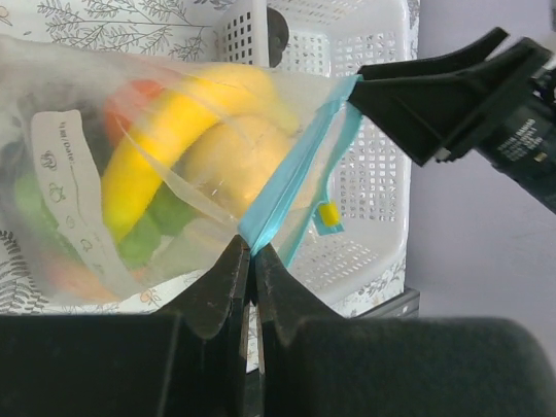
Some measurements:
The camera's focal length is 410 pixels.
closest to lens, point (249, 276) or point (71, 8)	point (249, 276)
point (391, 142)-to-point (494, 247) depth gap	9 inches
point (526, 27) camera range	27 inches
